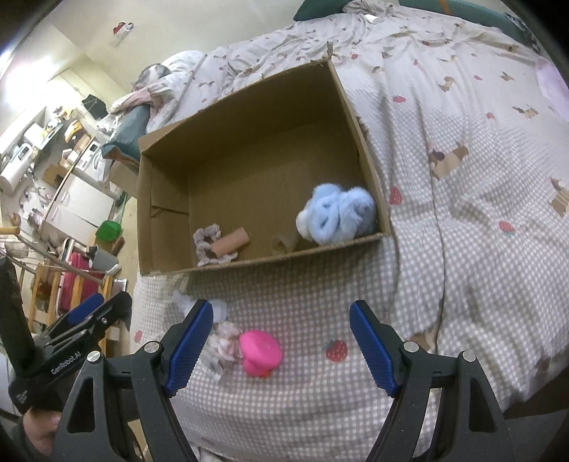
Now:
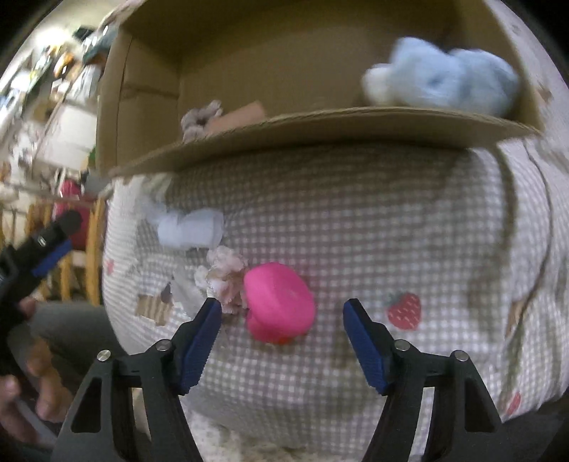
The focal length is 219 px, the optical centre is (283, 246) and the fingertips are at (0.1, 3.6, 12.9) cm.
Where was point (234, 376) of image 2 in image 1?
[235, 401]
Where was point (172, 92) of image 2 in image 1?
[184, 211]
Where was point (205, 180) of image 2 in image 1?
[213, 281]
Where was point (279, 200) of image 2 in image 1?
[258, 294]
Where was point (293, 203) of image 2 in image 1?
[266, 295]
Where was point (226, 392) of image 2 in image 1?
[230, 413]
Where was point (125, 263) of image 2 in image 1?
[152, 334]
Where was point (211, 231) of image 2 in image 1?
[220, 313]
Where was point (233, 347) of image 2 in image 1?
[235, 383]
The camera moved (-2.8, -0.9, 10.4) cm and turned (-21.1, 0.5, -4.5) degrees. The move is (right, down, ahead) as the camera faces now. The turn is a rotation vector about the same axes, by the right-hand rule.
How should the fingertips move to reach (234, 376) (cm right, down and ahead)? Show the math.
In image 1: (235, 401)
Lens distortion: too large to triangulate
Depth: about 13.7 cm
Right of the camera: about -3.6 cm
Down from the camera: about 9.5 cm
Offset = (right, down, depth) - fingertips = (-3.6, 9.5, 13.7) - (0.1, 3.6, 12.9) = (-3.7, 5.9, 0.8) cm
Between the fingers? no
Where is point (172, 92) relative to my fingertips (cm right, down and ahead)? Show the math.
In image 1: (184, 211)
Lens distortion: too large to triangulate
Depth: about 18.1 cm
Right of the camera: about -12.7 cm
Down from the camera: about -17.7 cm
Offset = (right, down, depth) - fingertips = (-12.7, -17.7, 18.1) - (0.1, 3.6, 12.9) = (-12.8, -21.3, 5.2) cm
Between the fingers? no
